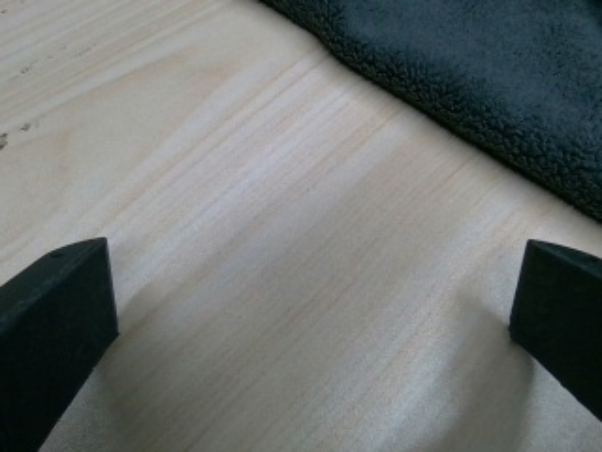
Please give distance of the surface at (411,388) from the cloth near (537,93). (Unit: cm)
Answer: Close to 9.0 centimeters.
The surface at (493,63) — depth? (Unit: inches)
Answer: I'd estimate 5.0 inches.
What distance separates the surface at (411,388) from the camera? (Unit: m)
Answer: The depth is 0.092 meters.
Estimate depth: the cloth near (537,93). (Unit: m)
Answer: About 0.121 meters from the camera.
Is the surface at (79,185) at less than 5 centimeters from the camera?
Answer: No
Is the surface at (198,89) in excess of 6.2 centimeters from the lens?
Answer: Yes
